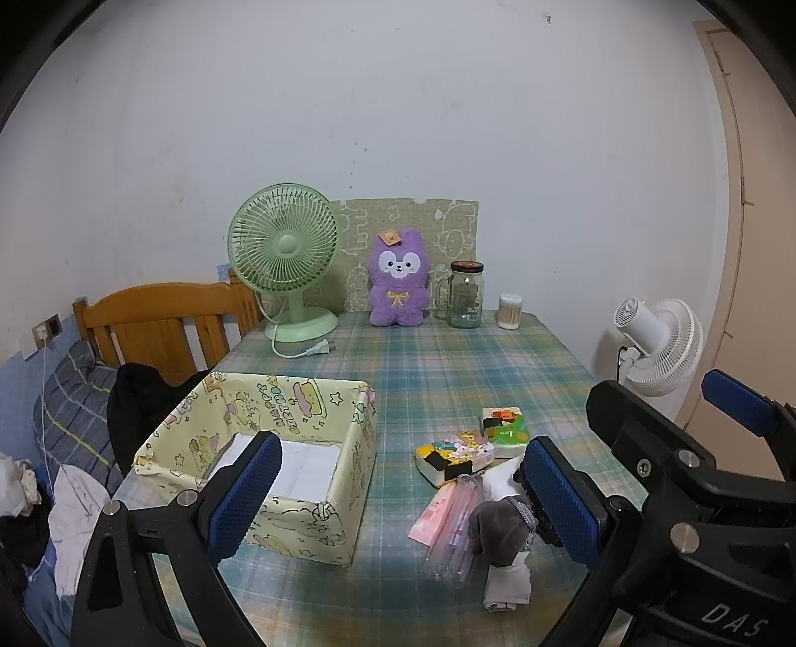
Say which is more distant from the camera: the pink packet or the white floor fan seen at (657, 343). Use a full sentence.
=> Between the pink packet and the white floor fan seen at (657, 343), the one lying at greater depth is the white floor fan.
How much distance lies between the cotton-swab tub seen at (509, 310) and the purple plush bunny seen at (398, 281), point to point in cm? Use a full sentence.
=> The distance of the cotton-swab tub from the purple plush bunny is about 25.3 centimetres.
Judging from the image, how far is the rolled grey sock seen at (500, 530) from the yellow cartoon-print fabric box seen at (311, 470) in cm? Use a full sentence.
=> The segment joining the rolled grey sock and the yellow cartoon-print fabric box has a length of 20.4 centimetres.
What is the depth value of the green fan seen at (284, 260) in cm? Use a full sentence.
=> In this image, the depth of the green fan seen at (284, 260) is roughly 50.4 centimetres.
Can I get the width of the purple plush bunny in cm? Use a full sentence.
=> Measured across, the purple plush bunny comes to 13.5 centimetres.
